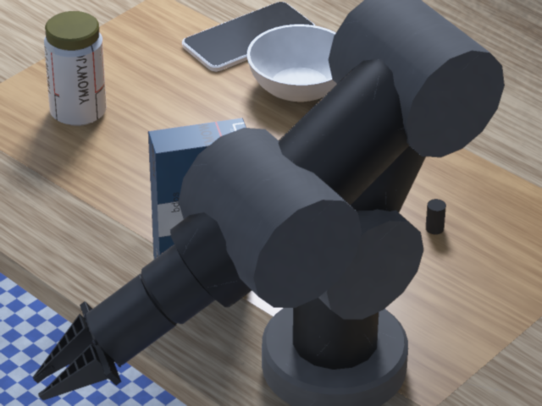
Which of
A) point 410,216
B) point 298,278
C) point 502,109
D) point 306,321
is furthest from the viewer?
point 502,109

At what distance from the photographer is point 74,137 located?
203.3cm

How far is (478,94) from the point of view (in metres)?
1.574

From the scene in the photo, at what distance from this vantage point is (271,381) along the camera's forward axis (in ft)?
5.663

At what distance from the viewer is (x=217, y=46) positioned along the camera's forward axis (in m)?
2.152

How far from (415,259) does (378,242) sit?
0.183ft

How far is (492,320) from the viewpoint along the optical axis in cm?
181.1

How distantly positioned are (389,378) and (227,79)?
1.741 feet

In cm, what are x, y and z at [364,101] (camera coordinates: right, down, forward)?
(7.5, -8.2, 153.6)

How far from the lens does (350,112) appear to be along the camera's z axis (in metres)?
1.530

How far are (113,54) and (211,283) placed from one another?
71.4 centimetres

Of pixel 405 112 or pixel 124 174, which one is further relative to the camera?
pixel 124 174

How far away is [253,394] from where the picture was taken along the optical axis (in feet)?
5.687

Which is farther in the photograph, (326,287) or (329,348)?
(329,348)

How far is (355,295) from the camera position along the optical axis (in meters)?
1.628

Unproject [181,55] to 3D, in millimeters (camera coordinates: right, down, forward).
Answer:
(-101, -167, 2154)

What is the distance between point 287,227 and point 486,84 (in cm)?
23.6
